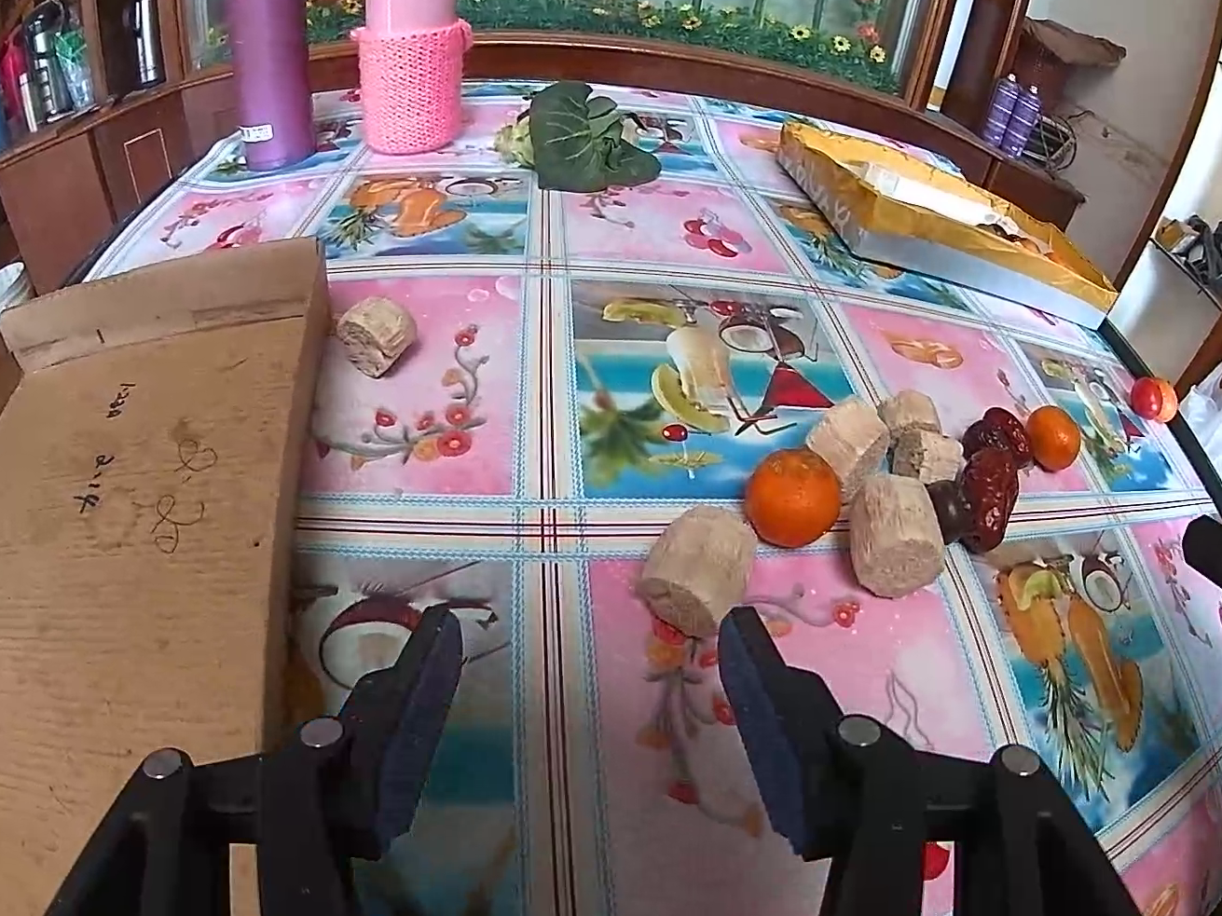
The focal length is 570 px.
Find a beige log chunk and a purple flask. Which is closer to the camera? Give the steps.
Beige log chunk: pixel (697, 570), depth ≈ 14.2 cm
Purple flask: pixel (268, 42), depth ≈ 28.1 cm
Compare the depths: 14.2 < 28.1
Closer to the camera: beige log chunk
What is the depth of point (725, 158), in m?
0.422
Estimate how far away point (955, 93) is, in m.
1.119
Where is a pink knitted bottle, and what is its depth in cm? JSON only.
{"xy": [413, 65], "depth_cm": 31.3}
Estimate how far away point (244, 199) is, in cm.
31.8
